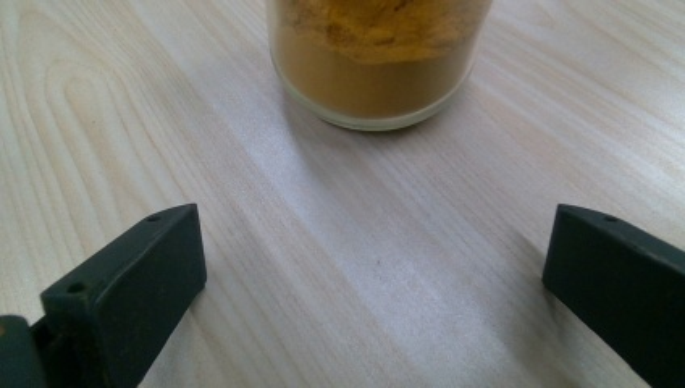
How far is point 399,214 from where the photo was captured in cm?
9.3

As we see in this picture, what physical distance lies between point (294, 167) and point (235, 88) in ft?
0.122

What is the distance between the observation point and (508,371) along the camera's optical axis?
0.249ft

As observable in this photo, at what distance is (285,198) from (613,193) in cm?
9.0

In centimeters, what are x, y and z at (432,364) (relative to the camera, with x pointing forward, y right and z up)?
(7.6, 2.0, -3.7)

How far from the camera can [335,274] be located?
0.086m

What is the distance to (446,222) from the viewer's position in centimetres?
9.2

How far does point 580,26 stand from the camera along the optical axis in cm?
12.8

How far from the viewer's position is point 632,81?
4.53 inches

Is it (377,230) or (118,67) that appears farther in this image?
(118,67)

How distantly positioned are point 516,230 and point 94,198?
11.3 centimetres

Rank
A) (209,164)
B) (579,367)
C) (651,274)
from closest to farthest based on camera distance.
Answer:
(651,274), (579,367), (209,164)

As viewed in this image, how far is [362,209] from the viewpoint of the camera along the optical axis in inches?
3.69

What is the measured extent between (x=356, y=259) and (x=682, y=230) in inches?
3.38

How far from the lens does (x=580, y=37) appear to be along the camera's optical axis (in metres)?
0.125

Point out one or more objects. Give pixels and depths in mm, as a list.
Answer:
- orange-yellow powder (380, 49): 80 mm

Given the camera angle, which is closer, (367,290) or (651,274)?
(651,274)

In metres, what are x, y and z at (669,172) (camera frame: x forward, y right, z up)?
(0.099, 0.093, 0.006)
